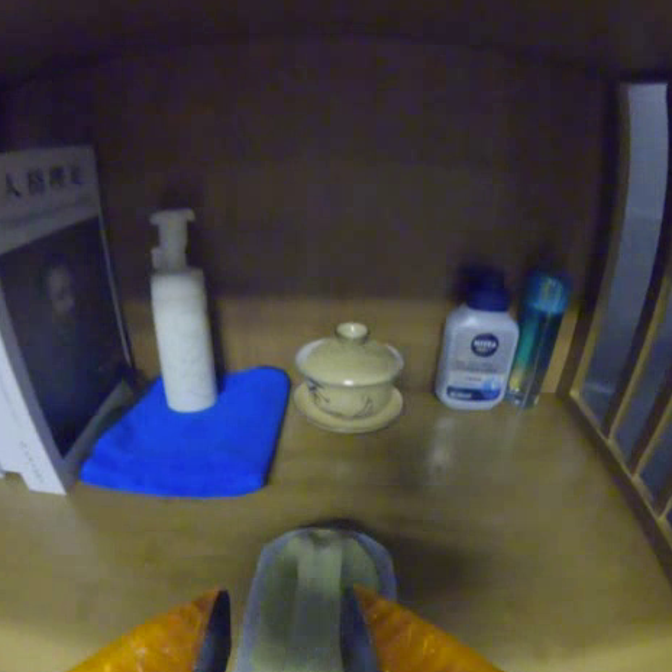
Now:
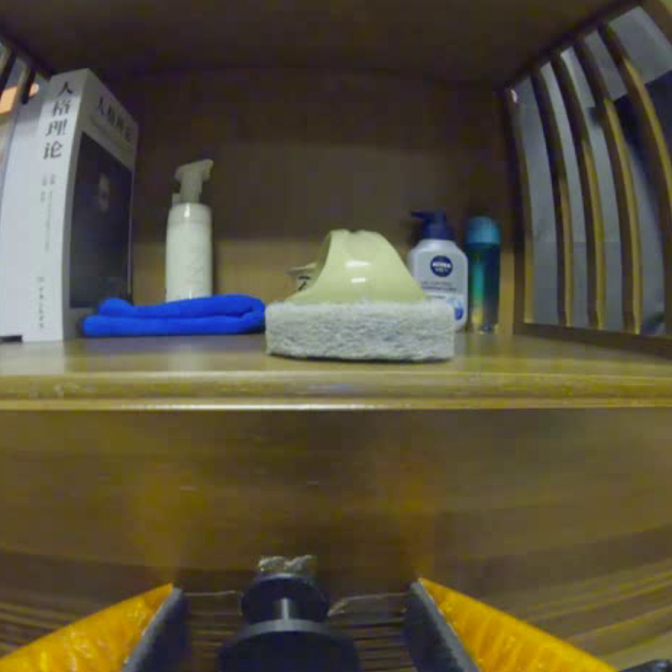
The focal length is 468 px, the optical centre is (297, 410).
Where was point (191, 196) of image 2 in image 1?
[175, 256]
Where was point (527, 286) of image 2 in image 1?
[587, 349]
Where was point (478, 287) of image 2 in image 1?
[524, 355]
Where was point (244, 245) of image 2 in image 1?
[249, 303]
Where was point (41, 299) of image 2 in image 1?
[25, 448]
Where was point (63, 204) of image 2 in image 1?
[9, 365]
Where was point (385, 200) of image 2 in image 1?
[430, 242]
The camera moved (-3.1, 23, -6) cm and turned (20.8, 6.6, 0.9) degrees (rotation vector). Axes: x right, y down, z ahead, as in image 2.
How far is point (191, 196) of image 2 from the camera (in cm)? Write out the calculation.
In image 1: (175, 256)
Lens distortion: too large to triangulate
Depth by eye ≈ 40.5 cm
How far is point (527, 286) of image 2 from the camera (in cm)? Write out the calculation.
In image 1: (587, 349)
Lens distortion: too large to triangulate
Depth by eye ≈ 43.5 cm
